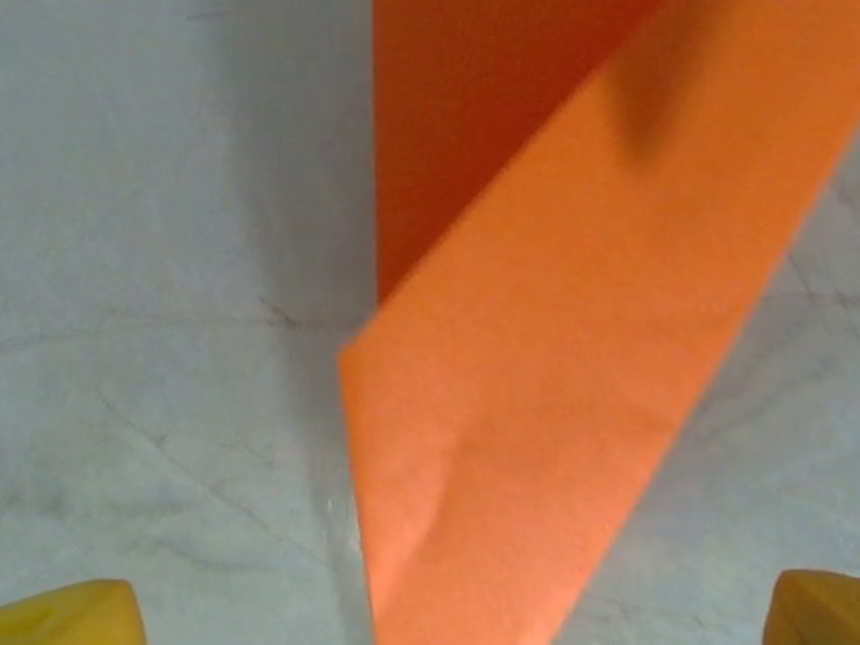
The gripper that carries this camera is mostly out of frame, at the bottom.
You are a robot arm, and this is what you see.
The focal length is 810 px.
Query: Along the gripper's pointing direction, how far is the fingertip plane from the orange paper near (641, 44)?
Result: 0.029 m.
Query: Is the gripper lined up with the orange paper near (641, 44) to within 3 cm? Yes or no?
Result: No.
